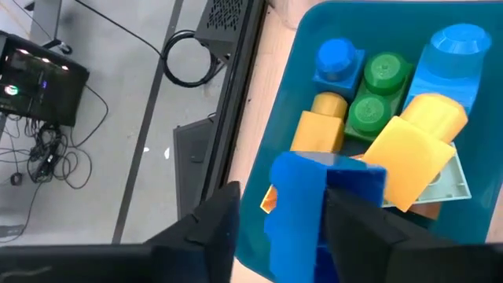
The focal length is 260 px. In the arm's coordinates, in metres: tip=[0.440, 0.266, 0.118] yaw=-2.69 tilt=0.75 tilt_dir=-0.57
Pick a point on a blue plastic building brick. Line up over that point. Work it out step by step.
Blue plastic building brick: at (315, 206)
Going straight down, the gripper lands at: (277, 188)
Error right in the image ≈ 0.018 m
Error up in the image ≈ -0.007 m
Image right, in the arm's axes = (cos(yaw), sin(yaw)) = (cos(-2.69), sin(-2.69)) = (-0.900, -0.436)
Image up, in the arm's axes = (-sin(yaw), cos(yaw)) = (0.436, -0.900)
Move = error right · image right + error up · image up = 0.018 · (-0.900, -0.436) + (-0.007) · (0.436, -0.900) = (-0.019, -0.002) m
Target = tip + move = (0.440, 0.266) + (-0.019, -0.002) = (0.421, 0.264) m
Length of the move = √((-0.019)² + (-0.002)²) = 0.019 m
Lined up already (within 0.02 m)? 0.019 < 0.02, so yes
